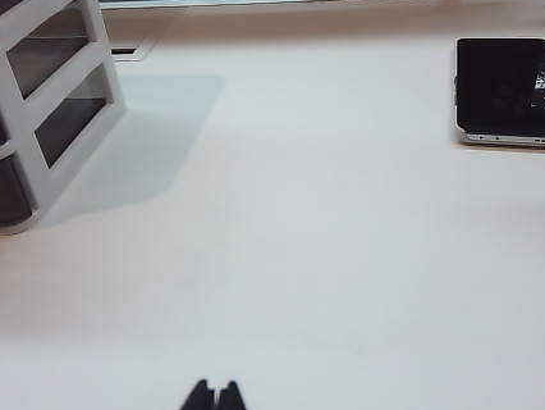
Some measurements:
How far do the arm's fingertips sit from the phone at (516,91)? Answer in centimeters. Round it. Estimated at 40 cm.
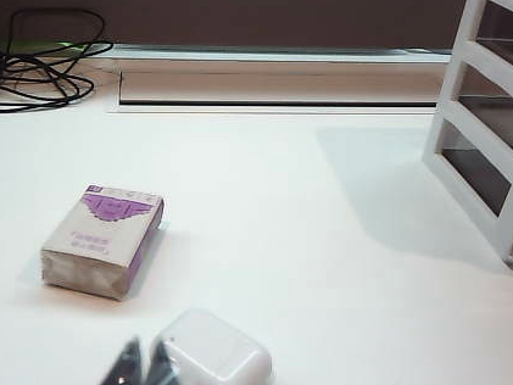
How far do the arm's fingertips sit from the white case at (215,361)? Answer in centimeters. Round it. Estimated at 19 cm.
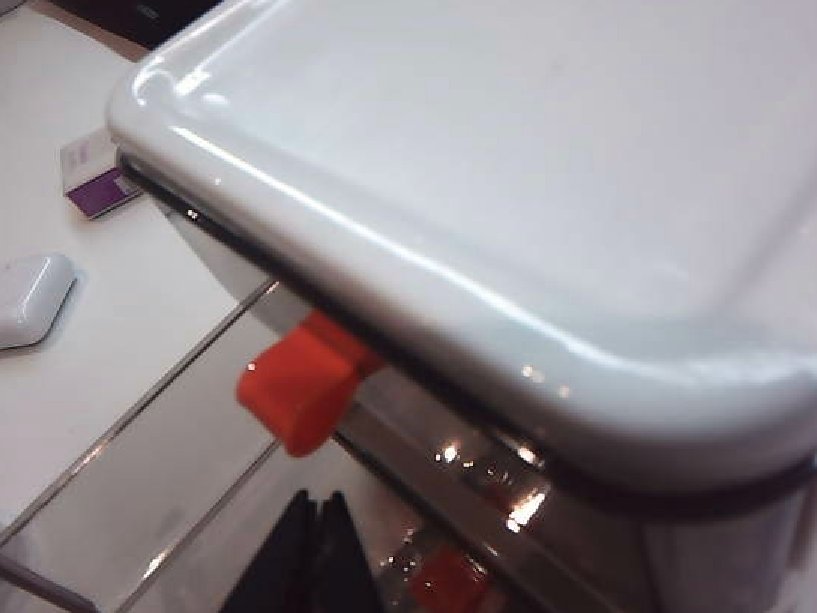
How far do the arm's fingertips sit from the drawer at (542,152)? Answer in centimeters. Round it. Estimated at 6 cm.
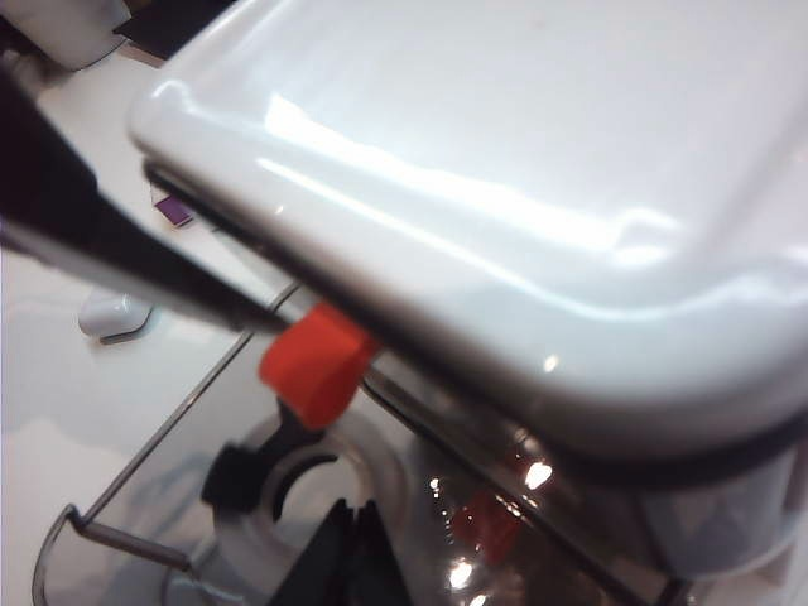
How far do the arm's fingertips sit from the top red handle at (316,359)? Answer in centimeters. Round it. Estimated at 3 cm.
